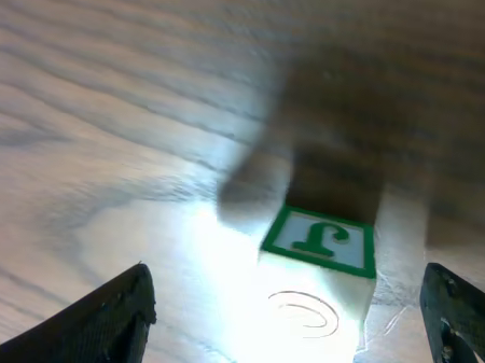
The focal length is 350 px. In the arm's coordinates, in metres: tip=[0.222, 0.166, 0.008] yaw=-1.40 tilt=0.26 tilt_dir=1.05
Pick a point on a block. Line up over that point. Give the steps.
Block: at (315, 267)
Going straight down, the gripper lands at: (281, 295)
Error right in the image ≈ 0.009 m
Error up in the image ≈ 0.012 m
Image right, in the arm's axes = (cos(yaw), sin(yaw)) = (cos(-1.40), sin(-1.40)) = (0.170, -0.985)
Image up, in the arm's axes = (-sin(yaw), cos(yaw)) = (0.985, 0.170)
Move = error right × image right + error up × image up = 0.009 × (0.170, -0.985) + 0.012 × (0.985, 0.170) = (0.013, -0.007) m
New position = tip + move = (0.222, 0.166) + (0.013, -0.007) = (0.235, 0.159) m
Length of the move = √(0.013² + (-0.007)²) = 0.015 m
Lined up already (within 0.02 m)? 0.015 < 0.02, so yes
